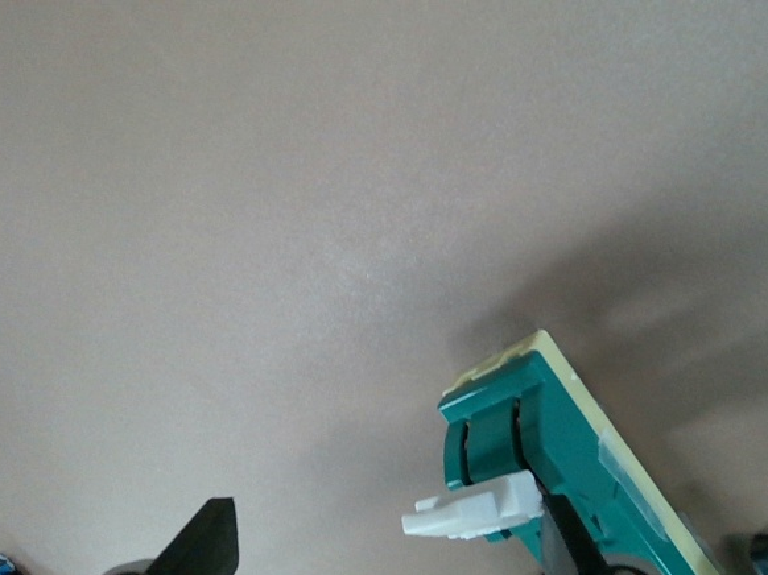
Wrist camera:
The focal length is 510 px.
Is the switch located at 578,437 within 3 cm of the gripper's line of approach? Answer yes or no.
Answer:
no
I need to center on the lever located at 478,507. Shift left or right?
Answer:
Right for the lever located at 478,507.
